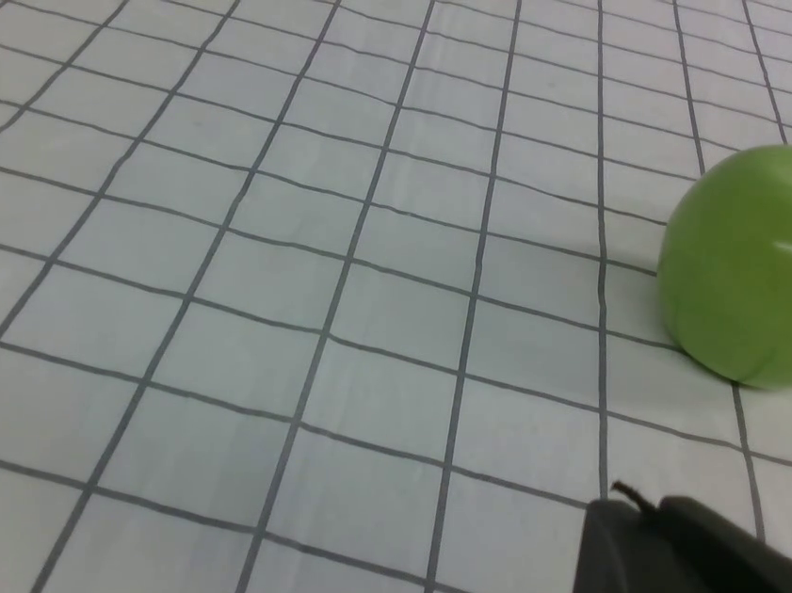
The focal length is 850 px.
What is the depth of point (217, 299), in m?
0.283
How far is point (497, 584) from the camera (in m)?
0.227
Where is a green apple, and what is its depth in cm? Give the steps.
Pixel: (785, 262)
Edge pixels: (785, 146), (785, 386)
Apparent span = 386 − 146 = 240 px
Actual span ≈ 7.9 cm
Distance = focal length × actual span / apparent span = 850 × 7.9 / 240 = 28.0 cm
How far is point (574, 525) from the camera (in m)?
0.245
